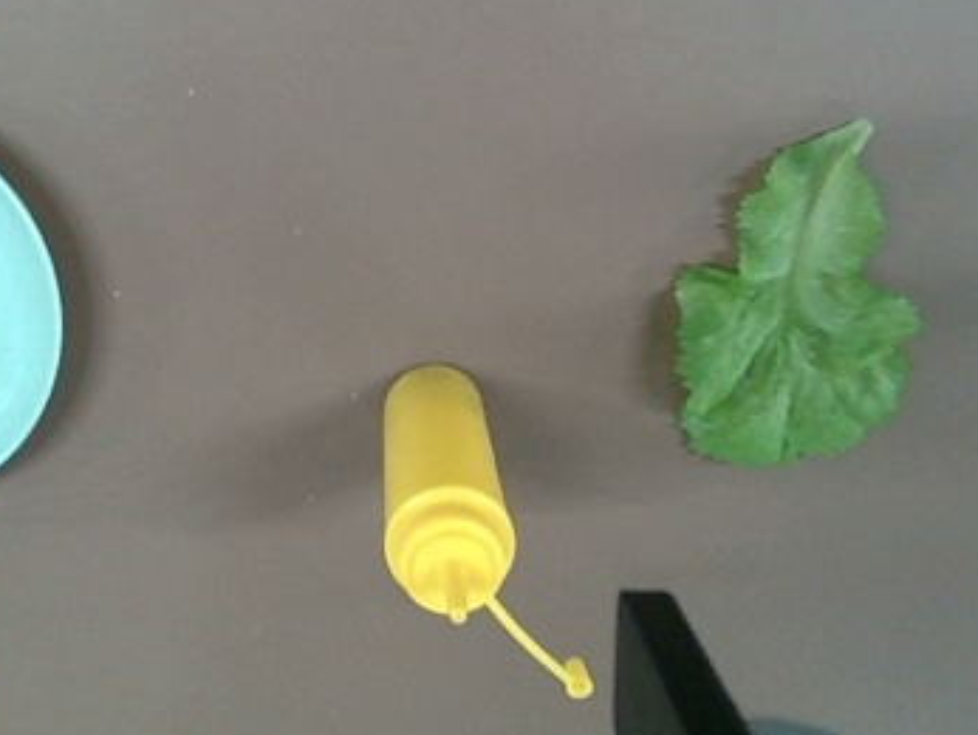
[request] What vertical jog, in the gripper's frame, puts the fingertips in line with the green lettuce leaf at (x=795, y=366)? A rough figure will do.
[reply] Shift 2 inches down.
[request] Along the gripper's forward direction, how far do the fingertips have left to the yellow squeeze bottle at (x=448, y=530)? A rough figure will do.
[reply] Close to 8 inches.
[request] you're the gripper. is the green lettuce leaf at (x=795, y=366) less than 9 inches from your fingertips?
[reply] No
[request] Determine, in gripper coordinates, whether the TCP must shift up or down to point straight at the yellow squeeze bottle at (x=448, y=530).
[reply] It's down in the gripper's frame.
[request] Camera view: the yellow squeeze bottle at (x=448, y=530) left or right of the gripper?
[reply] My answer: right.
